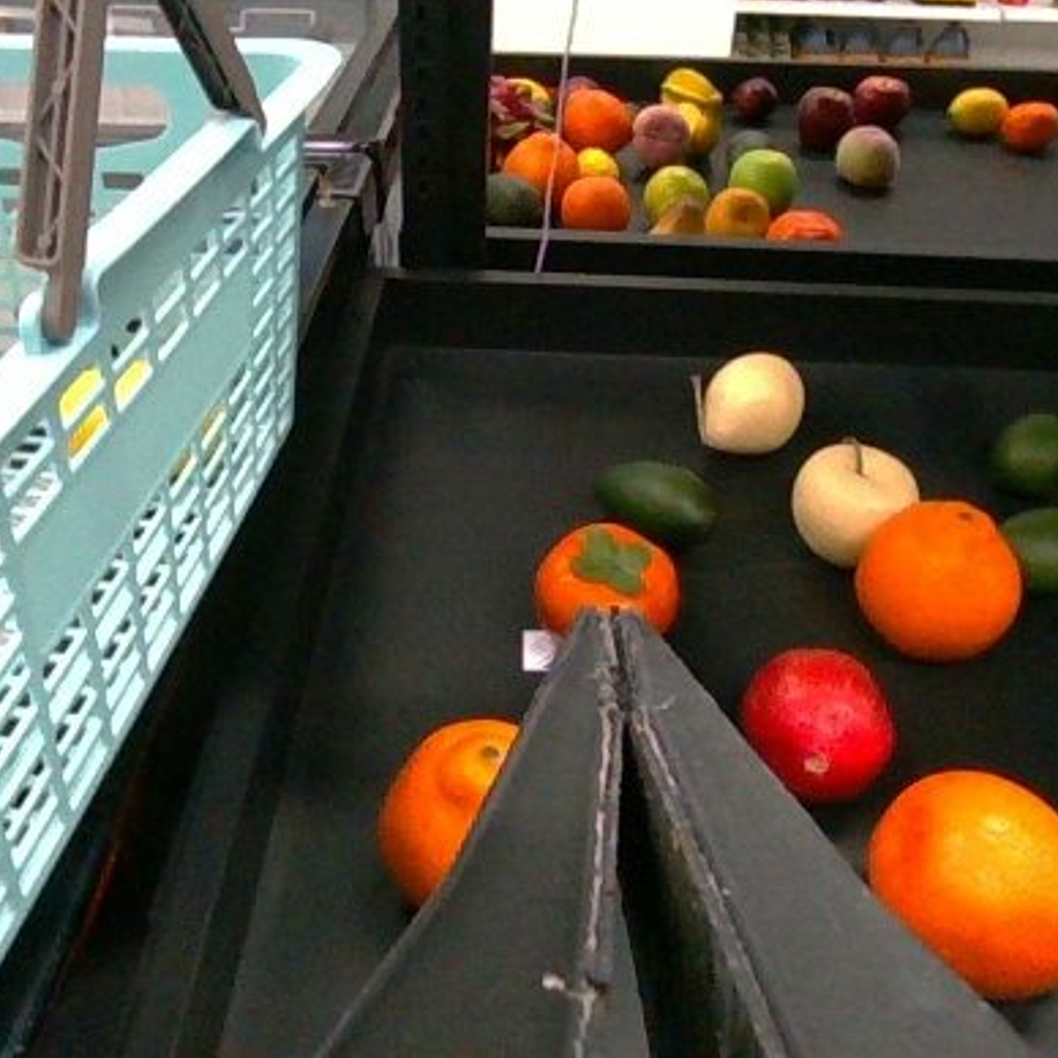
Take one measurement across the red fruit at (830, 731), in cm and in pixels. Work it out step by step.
Actual size ≈ 7.9 cm
Edge pixels: (768, 660), (874, 781)
Apparent size = √((874 − 768)² + (781 − 660)²) = 161 px
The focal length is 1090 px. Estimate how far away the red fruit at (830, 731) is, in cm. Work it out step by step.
Distance from the camera = focal length × actual size ÷ apparent size = 1090 × 7.9 ÷ 161 = 53.5 cm
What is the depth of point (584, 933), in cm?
6.3
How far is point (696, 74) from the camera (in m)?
1.686
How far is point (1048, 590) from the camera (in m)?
0.714
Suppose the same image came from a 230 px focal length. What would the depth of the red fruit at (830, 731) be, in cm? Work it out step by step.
Distance from the camera = focal length × actual size ÷ apparent size = 230 × 7.9 ÷ 161 = 11.3 cm
